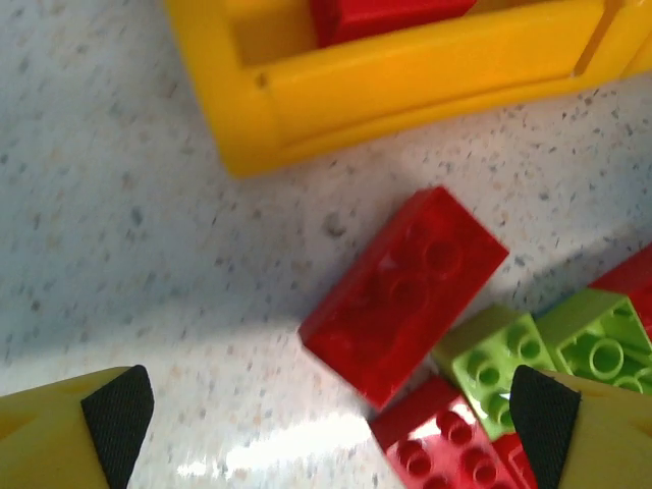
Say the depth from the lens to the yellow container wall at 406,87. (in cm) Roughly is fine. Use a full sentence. Along the camera's viewing axis, the yellow container wall at 406,87 is 10 cm out.
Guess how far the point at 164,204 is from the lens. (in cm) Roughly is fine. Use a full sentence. The estimated depth of the point at 164,204 from the camera is 13 cm.
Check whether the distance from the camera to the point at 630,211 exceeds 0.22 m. nope
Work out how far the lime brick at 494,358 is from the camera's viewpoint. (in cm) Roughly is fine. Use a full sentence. The z-distance from the camera to the lime brick at 494,358 is 13 cm.
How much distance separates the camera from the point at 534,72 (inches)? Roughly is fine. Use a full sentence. The point at 534,72 has a depth from the camera of 4 in.
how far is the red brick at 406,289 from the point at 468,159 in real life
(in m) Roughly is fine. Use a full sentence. From the point at 468,159 to the red brick at 406,289 it is 0.06 m.
